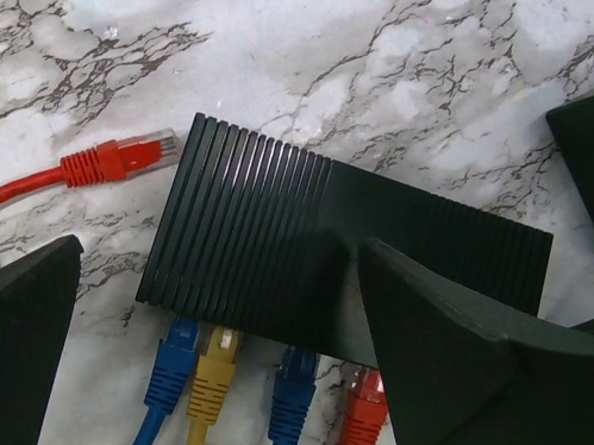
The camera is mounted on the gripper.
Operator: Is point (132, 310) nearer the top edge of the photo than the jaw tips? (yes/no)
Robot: No.
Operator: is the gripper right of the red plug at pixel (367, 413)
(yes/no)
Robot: No
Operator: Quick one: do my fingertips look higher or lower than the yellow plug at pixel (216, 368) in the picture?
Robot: In the picture, the fingertips appear higher than the yellow plug at pixel (216, 368).
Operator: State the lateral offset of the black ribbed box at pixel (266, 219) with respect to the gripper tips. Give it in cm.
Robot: Just about 1.6 cm to the right.
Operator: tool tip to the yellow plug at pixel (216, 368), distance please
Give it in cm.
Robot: I'd put it at 4.3 cm.
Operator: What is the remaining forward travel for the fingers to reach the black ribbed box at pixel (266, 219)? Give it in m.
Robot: I'd say 0.012 m.
